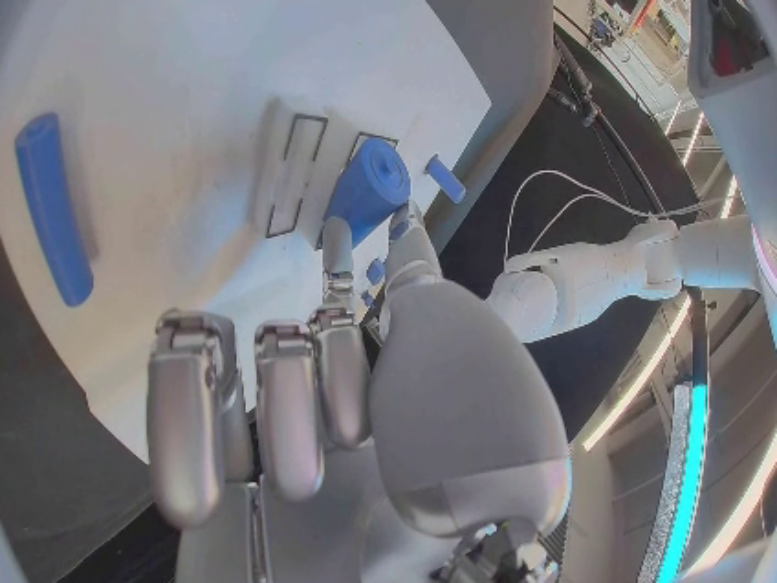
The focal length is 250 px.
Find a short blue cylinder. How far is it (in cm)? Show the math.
Position in the image: (376, 182)
Endpoints: (338, 215), (399, 158)
Span in the image = sqrt((399 - 338)^2 + (215 - 158)^2) = 83 px
Actual span: about 4.2 cm
Depth = focal length * actual span / span in the image = 250 * 4.2 / 83 = 12.7 cm
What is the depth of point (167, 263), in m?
0.088
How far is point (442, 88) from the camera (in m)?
0.170
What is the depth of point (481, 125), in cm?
29.2
